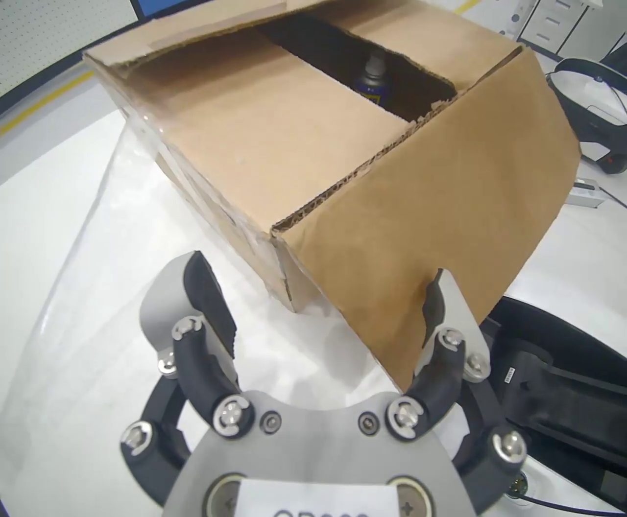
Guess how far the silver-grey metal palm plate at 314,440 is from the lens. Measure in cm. Measured from the camera, the silver-grey metal palm plate at 314,440 is 5.6 centimetres away.
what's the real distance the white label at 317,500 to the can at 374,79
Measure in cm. Straight-line distance, the white label at 317,500 to the can at 374,79: 35.0 centimetres.
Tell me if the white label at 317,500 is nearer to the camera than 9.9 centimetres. yes
